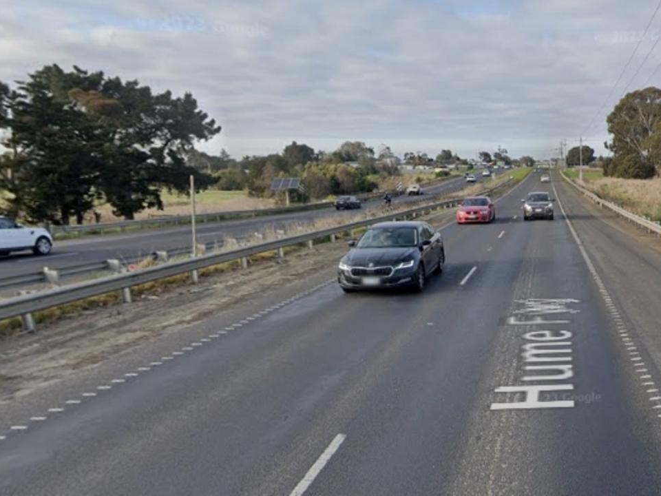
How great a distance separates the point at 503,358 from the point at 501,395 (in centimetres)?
151

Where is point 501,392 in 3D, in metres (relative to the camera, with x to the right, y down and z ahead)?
(1.76, 1.48, 6.81)

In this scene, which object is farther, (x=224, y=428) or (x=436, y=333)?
(x=436, y=333)

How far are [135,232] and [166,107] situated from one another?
16875 millimetres

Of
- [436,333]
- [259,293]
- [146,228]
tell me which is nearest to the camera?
[436,333]

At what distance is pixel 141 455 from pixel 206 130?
2021 inches

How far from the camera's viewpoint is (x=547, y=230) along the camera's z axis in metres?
28.9

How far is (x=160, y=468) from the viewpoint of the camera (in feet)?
16.7

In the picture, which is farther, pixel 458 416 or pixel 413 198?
pixel 413 198

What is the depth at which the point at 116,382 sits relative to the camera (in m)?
7.52

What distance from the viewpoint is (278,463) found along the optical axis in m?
5.11

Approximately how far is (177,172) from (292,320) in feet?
135

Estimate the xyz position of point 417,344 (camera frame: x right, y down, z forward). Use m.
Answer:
(1.19, 1.31, 8.99)

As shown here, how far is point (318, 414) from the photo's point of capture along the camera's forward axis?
623cm

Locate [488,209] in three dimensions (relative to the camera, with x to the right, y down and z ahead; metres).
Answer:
(8.17, -2.01, 34.20)

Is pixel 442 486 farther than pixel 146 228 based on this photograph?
No

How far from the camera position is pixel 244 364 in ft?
26.7

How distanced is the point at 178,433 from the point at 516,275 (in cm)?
1126

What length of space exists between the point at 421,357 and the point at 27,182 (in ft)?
118

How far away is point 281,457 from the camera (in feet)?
17.1

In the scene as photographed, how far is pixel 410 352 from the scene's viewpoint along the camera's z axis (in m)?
8.55

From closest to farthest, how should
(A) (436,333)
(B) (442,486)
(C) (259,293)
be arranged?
(B) (442,486)
(A) (436,333)
(C) (259,293)

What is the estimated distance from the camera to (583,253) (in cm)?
1976
